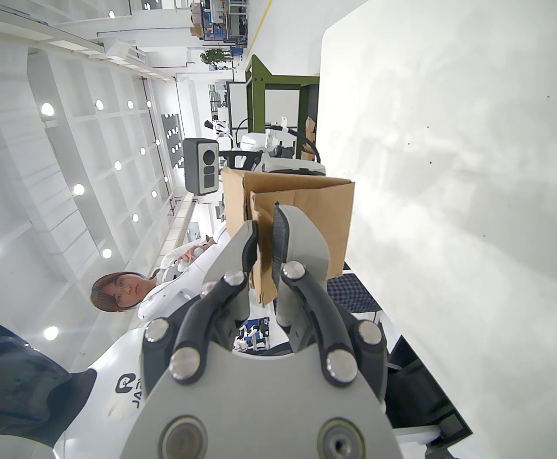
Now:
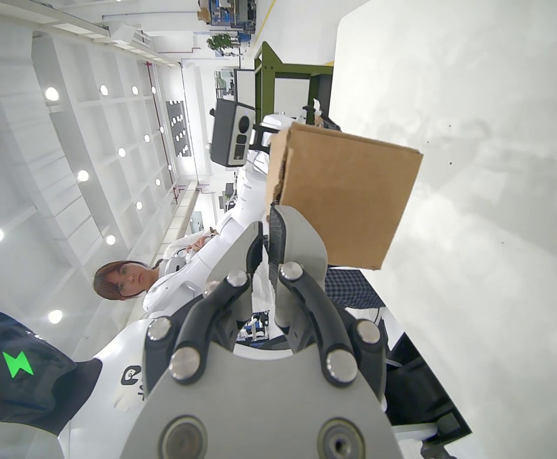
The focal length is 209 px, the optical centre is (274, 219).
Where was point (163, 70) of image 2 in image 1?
[158, 84]
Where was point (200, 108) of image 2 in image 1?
[195, 120]
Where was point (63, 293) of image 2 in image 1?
[59, 308]
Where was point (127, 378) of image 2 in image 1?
[121, 386]
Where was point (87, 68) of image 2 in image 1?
[82, 84]
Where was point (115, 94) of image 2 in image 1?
[111, 109]
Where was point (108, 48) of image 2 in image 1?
[103, 64]
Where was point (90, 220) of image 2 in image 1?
[86, 233]
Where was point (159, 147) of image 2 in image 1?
[155, 159]
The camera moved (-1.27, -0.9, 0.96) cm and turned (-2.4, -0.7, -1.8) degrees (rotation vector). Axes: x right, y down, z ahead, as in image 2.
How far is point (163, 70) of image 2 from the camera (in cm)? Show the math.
Same point in image 1: (158, 84)
Lens distortion: too large to triangulate
Estimated depth ≈ 573.7 cm
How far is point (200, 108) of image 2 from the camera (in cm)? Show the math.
Same point in image 1: (195, 120)
Lens distortion: small
Corrected for the turn = (195, 120) rotated by (2.4, 0.7, 1.8) degrees = (200, 107)
Parallax in y = 107 − 108 = -1 px, too small to triangulate
Estimated depth ≈ 591.7 cm
